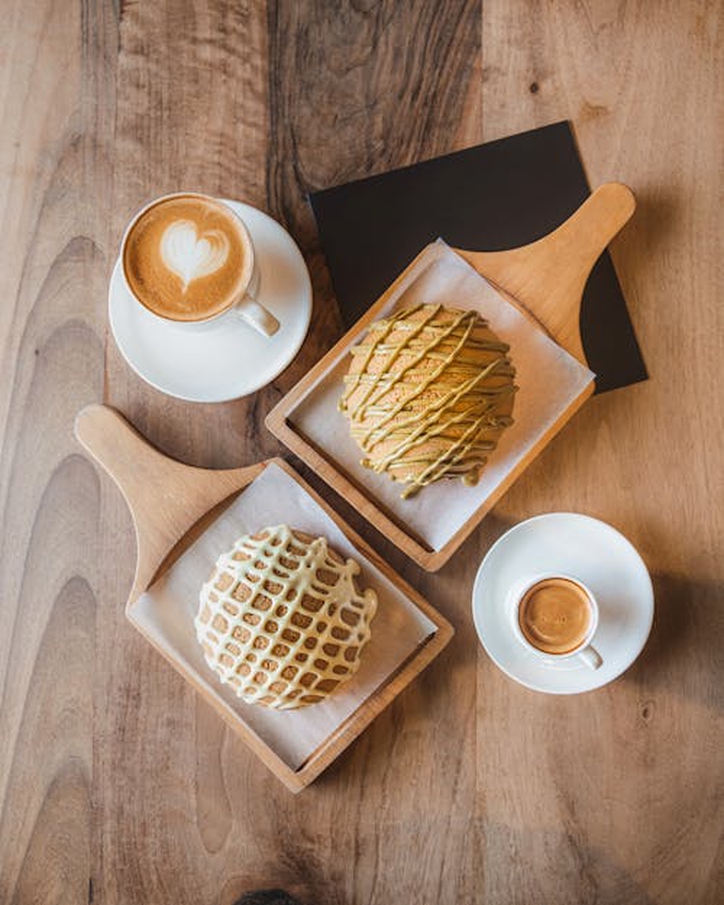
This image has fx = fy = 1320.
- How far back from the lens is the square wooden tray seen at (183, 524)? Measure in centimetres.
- 96.8 centimetres
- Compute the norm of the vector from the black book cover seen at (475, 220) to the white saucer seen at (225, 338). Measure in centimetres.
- 20.7 centimetres
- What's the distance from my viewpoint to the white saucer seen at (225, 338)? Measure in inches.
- 37.4 inches
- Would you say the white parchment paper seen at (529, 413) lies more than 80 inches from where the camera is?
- no
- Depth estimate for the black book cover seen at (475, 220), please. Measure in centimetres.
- 98.3 centimetres
